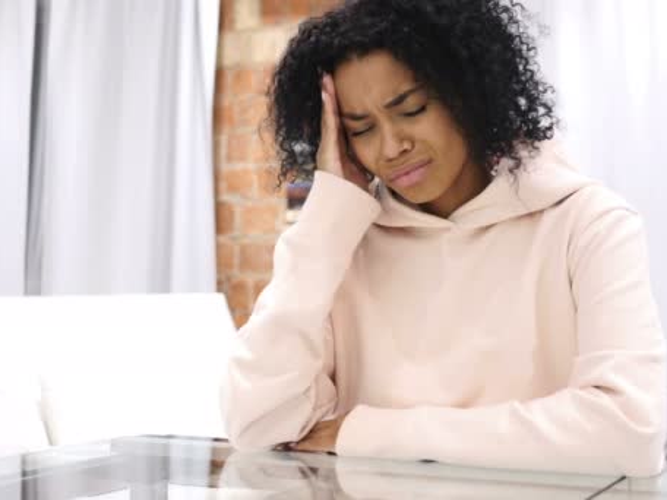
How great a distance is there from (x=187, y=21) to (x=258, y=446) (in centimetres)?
247

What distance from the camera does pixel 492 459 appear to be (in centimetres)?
116

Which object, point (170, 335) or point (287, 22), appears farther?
point (287, 22)

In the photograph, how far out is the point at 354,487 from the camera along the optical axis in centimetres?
89

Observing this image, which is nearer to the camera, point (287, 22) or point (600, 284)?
point (600, 284)

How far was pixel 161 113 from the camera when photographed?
3.58m

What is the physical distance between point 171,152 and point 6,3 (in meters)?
0.82

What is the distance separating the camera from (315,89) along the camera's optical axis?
1556 mm

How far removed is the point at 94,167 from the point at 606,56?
1863mm

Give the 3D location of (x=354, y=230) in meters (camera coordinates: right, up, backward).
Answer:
(0.03, 0.03, -1.45)

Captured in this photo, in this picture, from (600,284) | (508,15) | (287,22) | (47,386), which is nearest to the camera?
(600,284)

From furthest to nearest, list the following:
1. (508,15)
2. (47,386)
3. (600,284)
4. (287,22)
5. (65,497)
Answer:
(287,22) → (47,386) → (508,15) → (600,284) → (65,497)

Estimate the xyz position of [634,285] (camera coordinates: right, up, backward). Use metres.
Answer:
(0.40, -0.05, -1.27)

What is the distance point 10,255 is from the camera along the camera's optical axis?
3541 mm

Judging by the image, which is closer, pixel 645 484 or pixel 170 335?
pixel 645 484

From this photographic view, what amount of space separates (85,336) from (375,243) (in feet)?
4.05

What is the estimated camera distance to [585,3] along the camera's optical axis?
2.96 meters

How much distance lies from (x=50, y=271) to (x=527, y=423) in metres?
2.75

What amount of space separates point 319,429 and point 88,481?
44 cm

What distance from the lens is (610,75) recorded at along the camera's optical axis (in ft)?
9.55

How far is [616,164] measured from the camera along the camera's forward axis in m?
2.90

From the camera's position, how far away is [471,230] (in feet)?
4.79

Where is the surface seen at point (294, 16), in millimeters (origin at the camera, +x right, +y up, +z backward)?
(-137, 829, -3437)
